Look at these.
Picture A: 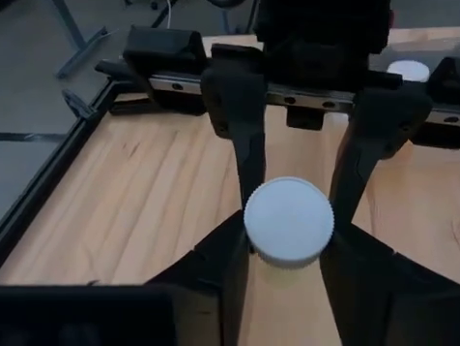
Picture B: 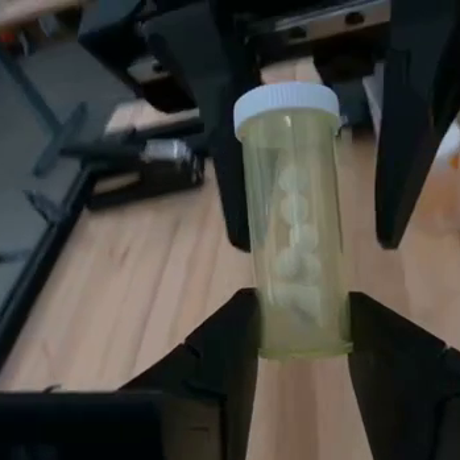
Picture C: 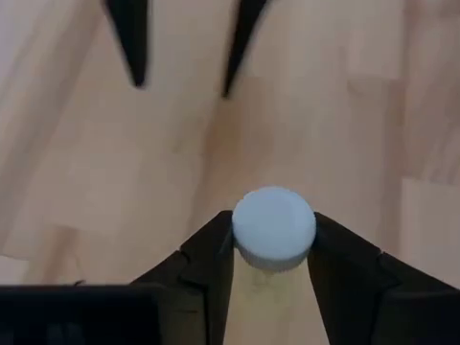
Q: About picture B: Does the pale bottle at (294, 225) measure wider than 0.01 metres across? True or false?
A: True.
